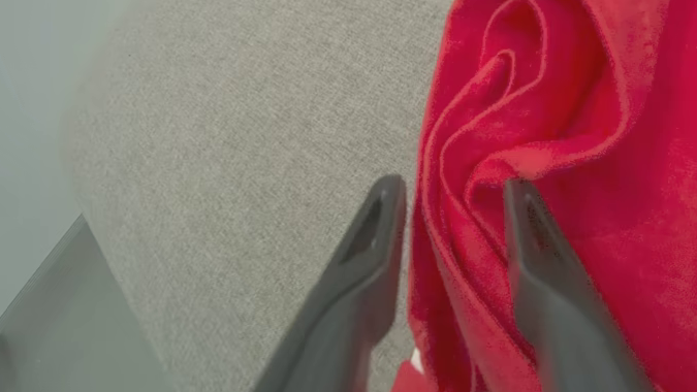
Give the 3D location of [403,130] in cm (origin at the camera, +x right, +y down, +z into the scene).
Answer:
(2.2, -2.7, 20.5)

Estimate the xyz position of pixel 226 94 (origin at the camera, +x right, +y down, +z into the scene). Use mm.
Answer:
(-67, -57, 293)

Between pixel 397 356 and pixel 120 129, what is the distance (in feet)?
0.86

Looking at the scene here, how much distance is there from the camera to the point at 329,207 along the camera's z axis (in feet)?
0.70

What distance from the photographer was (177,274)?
10.47 inches

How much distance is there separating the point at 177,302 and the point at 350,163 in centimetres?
11.1

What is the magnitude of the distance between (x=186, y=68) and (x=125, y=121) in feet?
0.19

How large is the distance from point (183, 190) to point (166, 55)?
0.402ft

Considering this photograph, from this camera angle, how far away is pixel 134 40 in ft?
1.32

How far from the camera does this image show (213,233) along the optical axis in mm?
258

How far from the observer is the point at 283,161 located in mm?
243

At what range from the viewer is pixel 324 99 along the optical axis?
0.24 metres

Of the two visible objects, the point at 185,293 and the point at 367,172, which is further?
the point at 185,293

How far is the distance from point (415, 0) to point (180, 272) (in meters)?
0.17

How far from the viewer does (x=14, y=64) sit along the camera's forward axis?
691 mm

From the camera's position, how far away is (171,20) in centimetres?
37.9

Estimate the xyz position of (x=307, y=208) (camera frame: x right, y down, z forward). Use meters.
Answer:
(-0.017, 0.005, 0.222)

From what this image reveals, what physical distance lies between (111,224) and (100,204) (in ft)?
0.07

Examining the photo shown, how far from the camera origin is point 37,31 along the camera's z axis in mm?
702
